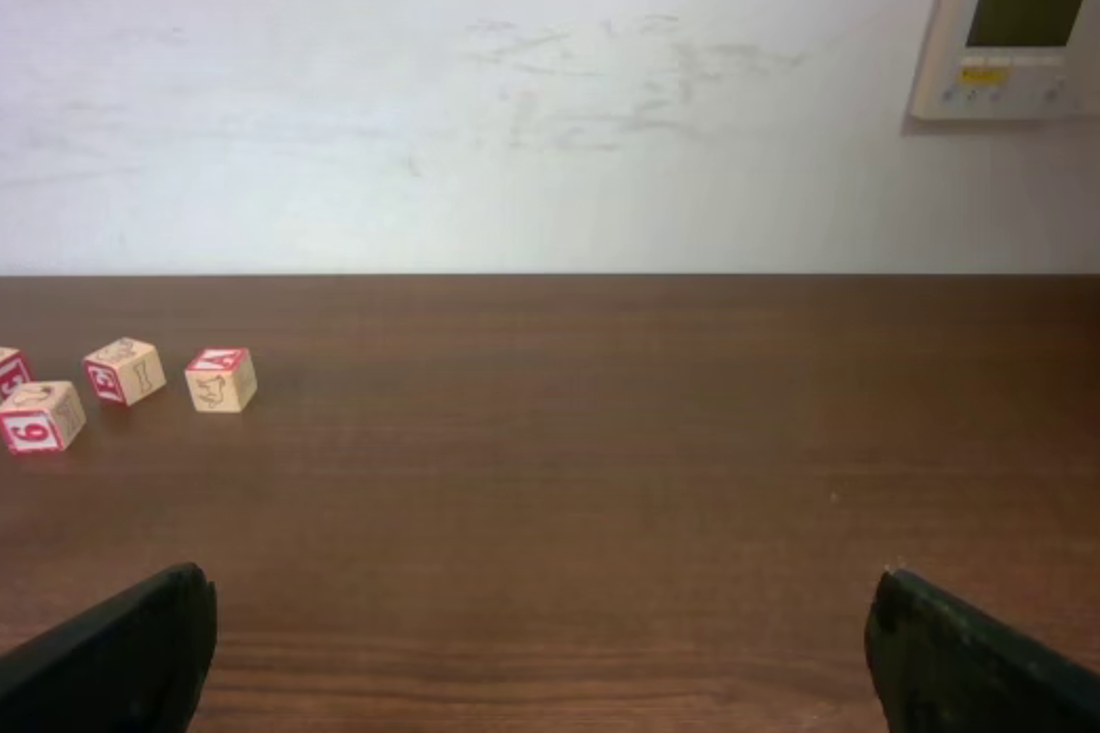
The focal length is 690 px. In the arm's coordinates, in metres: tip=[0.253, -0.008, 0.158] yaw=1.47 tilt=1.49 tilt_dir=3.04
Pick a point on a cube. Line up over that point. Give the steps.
Cube: pixel (125, 371)
Where the gripper would land: below the picture
Offset right in the picture: about -0.261 m
Offset up in the picture: about 0.302 m
Picture right, in the arm's axes = (cos(yaw), sin(yaw)) = (cos(1.47), sin(1.47)) = (0.101, 0.995)
Picture up, in the arm's axes = (-sin(yaw), cos(yaw)) = (-0.995, 0.101)
Move = offset right * picture right + offset up * picture up = -0.261 * (0.101, 0.995) + 0.302 * (-0.995, 0.101) = (-0.327, -0.229) m
New position = tip + move = (0.253, -0.008) + (-0.327, -0.229) = (-0.074, -0.237) m
Length of the move = sqrt((-0.327)^2 + (-0.229)^2) = 0.399 m
Lined up already (within 0.02 m)? 0.399 >= 0.02, so no
